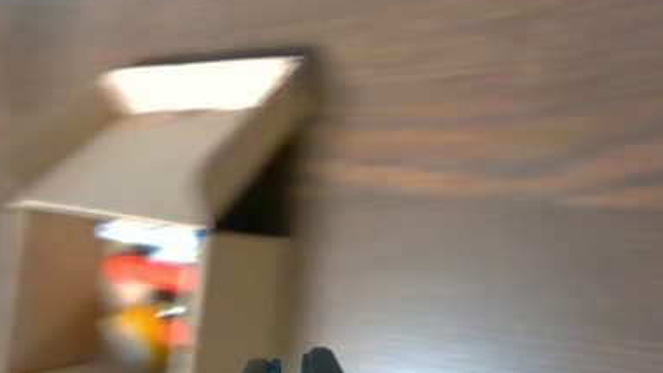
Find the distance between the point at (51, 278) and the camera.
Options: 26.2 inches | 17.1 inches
17.1 inches

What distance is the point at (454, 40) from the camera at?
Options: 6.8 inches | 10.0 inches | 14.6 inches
14.6 inches

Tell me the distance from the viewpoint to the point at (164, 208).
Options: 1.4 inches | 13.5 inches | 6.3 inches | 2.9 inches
13.5 inches

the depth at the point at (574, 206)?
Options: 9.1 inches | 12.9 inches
12.9 inches

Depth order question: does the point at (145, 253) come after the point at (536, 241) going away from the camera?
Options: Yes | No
Yes

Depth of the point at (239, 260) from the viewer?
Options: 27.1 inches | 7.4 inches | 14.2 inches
14.2 inches

